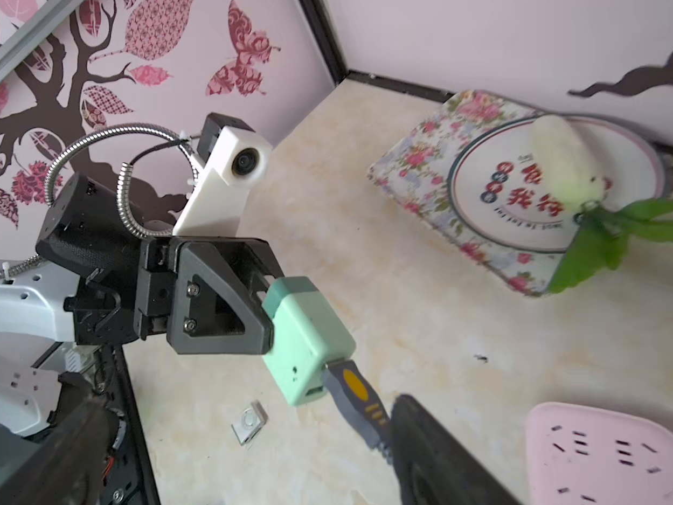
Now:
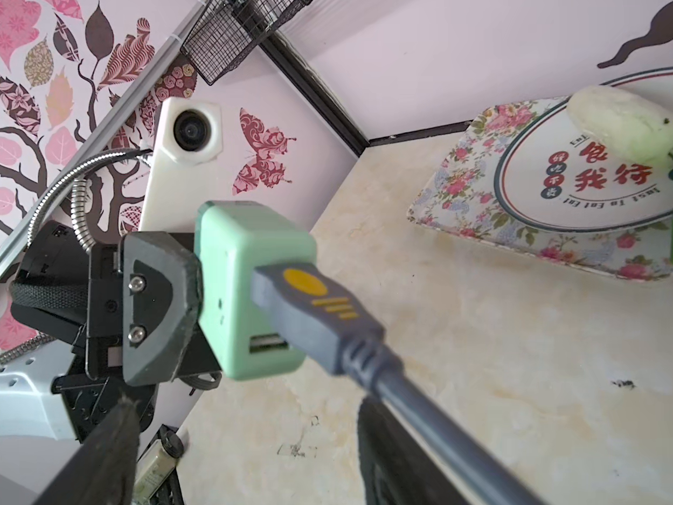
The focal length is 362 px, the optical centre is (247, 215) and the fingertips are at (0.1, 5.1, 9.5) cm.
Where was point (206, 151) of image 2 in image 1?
[253, 178]
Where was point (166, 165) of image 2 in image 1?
[217, 182]
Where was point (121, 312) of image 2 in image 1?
[171, 300]
